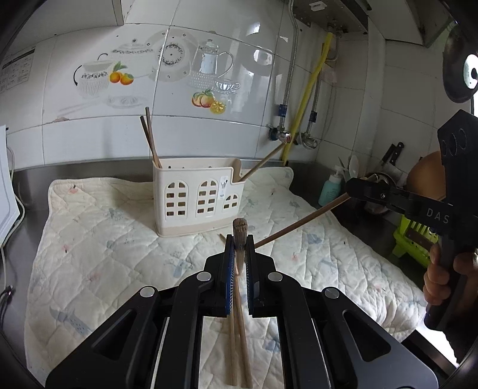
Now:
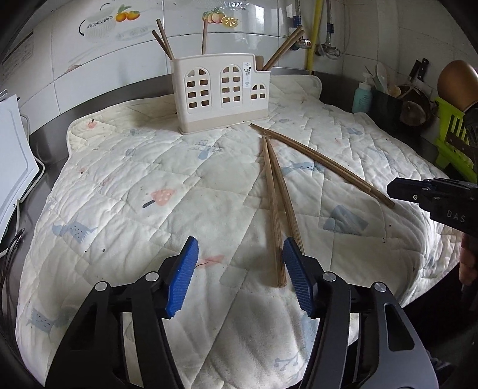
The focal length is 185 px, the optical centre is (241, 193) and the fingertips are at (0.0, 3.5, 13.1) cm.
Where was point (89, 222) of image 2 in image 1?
[88, 321]
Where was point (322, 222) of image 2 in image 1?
[266, 344]
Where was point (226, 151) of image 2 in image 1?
[196, 269]
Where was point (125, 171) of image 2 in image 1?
[110, 271]
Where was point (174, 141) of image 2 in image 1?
[150, 243]
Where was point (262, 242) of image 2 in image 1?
[222, 358]
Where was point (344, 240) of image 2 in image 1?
[280, 357]
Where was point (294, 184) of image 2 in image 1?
[249, 314]
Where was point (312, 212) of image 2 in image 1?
[260, 336]
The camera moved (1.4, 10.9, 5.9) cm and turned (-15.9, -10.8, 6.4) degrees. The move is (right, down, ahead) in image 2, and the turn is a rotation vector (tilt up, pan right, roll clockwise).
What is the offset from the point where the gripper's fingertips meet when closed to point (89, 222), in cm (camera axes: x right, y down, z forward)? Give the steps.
Match in image 1: (88, 321)
Lens distortion: too large to triangulate
Estimated depth ≈ 15.1 cm
Right of the camera ≈ -16.8 cm
Down from the camera ≈ 3.2 cm
From the fingertips = (right, down, depth) − fingertips = (-16.8, 3.2, 15.1) − (0.0, 3.5, 13.1) = (-16.8, -0.3, 2.0) cm
Is that point where the fingertips would close? no
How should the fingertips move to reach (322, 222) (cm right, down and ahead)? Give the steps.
Match in image 1: (266, 344)
Lens distortion: too large to triangulate
Estimated depth ≈ 15.5 cm
Right of the camera ≈ 7.4 cm
Down from the camera ≈ 2.6 cm
From the fingertips = (right, down, depth) − fingertips = (7.4, 2.6, 15.5) − (0.0, 3.5, 13.1) = (7.4, -0.9, 2.4) cm
Is that point where the fingertips would close? no
